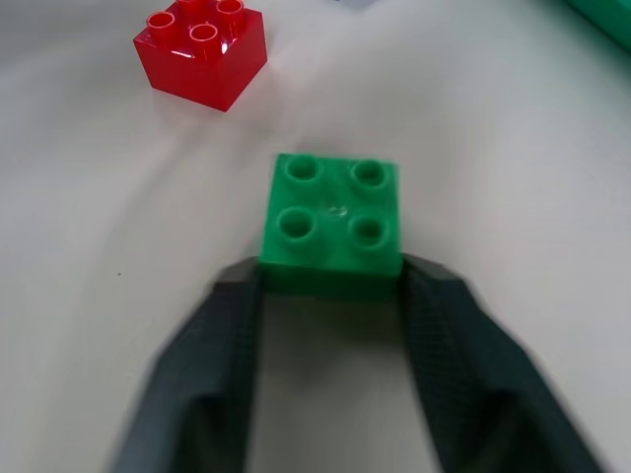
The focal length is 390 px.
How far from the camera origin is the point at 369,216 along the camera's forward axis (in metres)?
0.085

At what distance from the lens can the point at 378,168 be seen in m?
0.091

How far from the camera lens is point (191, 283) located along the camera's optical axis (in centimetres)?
9.8

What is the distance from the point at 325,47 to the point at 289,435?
0.435ft

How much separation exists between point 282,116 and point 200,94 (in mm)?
28

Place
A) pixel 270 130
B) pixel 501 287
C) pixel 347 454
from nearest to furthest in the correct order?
pixel 347 454 → pixel 501 287 → pixel 270 130

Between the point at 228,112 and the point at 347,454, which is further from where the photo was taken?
the point at 228,112

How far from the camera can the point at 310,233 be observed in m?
0.082

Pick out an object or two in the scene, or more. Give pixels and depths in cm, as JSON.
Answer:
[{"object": "green block", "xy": [332, 228], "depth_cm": 8.6}]

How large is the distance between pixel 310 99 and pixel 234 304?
8.9 cm

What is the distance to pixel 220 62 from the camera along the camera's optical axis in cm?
12.0

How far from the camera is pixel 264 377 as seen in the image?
3.38 inches

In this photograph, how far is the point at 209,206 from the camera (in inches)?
4.39

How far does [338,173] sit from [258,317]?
38mm

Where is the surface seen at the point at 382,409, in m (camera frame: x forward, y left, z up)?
(0.080, -0.015, -0.036)

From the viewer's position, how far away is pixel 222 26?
125 mm

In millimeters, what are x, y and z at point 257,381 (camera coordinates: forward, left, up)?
(85, 12, -32)

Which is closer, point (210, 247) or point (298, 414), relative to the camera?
point (298, 414)
